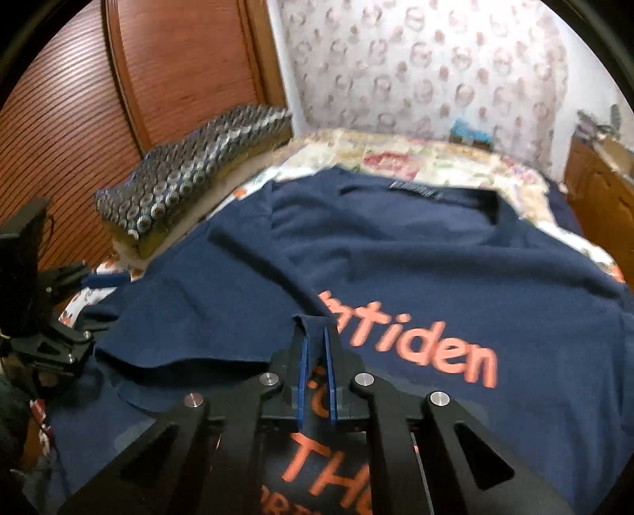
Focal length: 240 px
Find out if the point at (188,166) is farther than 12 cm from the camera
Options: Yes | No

Yes

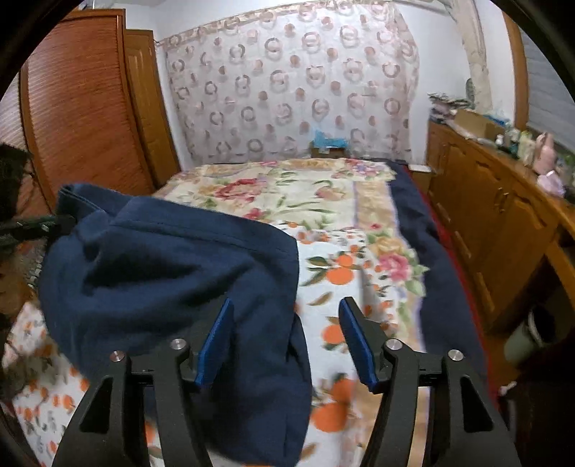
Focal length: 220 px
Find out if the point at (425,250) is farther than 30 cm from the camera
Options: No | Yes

Yes

